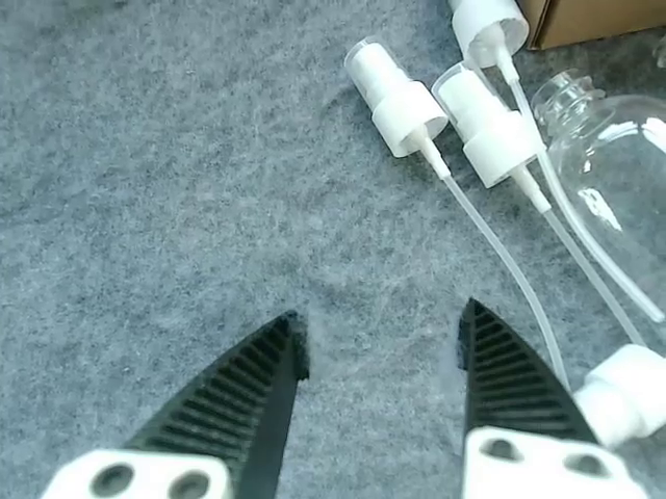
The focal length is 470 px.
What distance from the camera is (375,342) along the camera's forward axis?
17.0cm

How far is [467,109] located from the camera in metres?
0.162

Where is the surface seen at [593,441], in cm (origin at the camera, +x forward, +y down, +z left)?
(8.1, 3.3, -4.5)

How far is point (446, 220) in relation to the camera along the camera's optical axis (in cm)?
17.2

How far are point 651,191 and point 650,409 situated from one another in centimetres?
7.2

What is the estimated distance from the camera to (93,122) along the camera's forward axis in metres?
0.208

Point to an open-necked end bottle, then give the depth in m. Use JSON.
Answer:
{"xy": [609, 176], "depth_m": 0.156}

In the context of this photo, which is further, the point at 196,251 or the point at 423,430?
the point at 196,251

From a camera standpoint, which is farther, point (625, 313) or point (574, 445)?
point (625, 313)

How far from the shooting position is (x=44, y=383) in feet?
0.627

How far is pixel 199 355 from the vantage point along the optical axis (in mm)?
181

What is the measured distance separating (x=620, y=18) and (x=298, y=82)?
117 millimetres

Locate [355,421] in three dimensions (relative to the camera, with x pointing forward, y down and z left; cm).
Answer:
(16.6, 6.1, -0.8)

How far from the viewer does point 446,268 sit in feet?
0.556

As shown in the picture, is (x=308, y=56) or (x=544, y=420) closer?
(x=544, y=420)

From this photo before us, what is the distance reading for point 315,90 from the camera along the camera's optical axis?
19.1 cm

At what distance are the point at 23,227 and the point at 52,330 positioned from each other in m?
0.048

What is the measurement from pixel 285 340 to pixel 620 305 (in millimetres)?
115
